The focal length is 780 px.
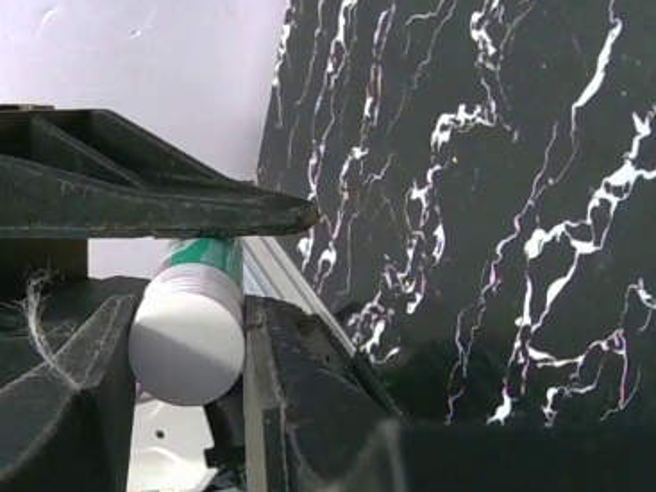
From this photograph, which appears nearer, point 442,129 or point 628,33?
point 628,33

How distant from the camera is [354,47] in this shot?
60.8 centimetres

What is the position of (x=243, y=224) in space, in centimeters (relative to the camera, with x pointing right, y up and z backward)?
(-1.9, 0.5, -17.2)

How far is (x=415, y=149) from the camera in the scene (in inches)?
21.81

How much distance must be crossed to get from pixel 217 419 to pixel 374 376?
0.14m

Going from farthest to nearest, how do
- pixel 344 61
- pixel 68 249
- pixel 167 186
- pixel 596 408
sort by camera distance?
pixel 344 61 → pixel 596 408 → pixel 68 249 → pixel 167 186

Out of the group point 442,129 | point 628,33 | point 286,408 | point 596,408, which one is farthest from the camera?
point 442,129

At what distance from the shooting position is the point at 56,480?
74 mm

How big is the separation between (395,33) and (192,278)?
458mm

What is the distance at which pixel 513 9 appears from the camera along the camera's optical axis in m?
0.46

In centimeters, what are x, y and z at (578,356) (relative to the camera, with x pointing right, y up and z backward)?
(13.5, -6.0, -44.6)

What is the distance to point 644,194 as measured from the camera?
15.65 inches

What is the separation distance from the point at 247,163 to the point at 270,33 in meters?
0.15

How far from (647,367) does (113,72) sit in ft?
1.69

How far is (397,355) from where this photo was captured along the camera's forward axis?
0.60 meters

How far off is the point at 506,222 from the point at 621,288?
0.09 meters

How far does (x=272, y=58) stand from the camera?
73.4cm

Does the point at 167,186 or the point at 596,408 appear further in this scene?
the point at 596,408

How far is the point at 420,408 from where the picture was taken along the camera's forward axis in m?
0.58

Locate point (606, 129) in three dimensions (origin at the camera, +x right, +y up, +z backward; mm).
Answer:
(140, 60, -413)

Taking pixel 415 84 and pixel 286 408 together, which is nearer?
pixel 286 408

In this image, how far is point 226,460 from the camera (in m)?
0.54

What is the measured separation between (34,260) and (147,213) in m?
0.05
